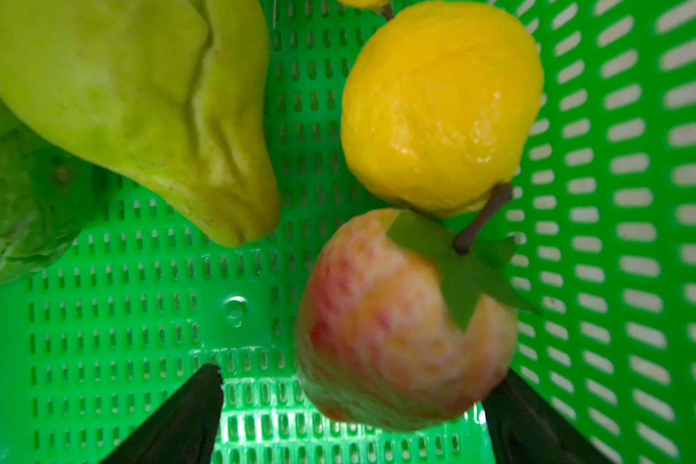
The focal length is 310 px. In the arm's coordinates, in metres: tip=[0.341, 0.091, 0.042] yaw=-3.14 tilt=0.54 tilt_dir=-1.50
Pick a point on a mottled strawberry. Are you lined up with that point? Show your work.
Mottled strawberry: at (399, 321)
Spot straight below the gripper: (347, 377)
Offset right in the picture ≈ 0.012 m
Offset up in the picture ≈ 0.023 m
Picture right, in the arm's axes = (cos(yaw), sin(yaw)) = (cos(-3.14), sin(-3.14)) = (-1.000, -0.002)
Picture up, in the arm's axes = (-sin(yaw), cos(yaw)) = (0.002, -1.000)
Move = offset right × picture right + offset up × picture up = 0.012 × (-1.000, -0.002) + 0.023 × (0.002, -1.000) = (-0.012, -0.023) m
Target = tip + move = (0.341, 0.091) + (-0.012, -0.023) = (0.329, 0.068) m
Distance to move = √((-0.012)² + (-0.023)²) = 0.026 m
Lined up (within 0.02 m)? 0.026 ≥ 0.02, so no
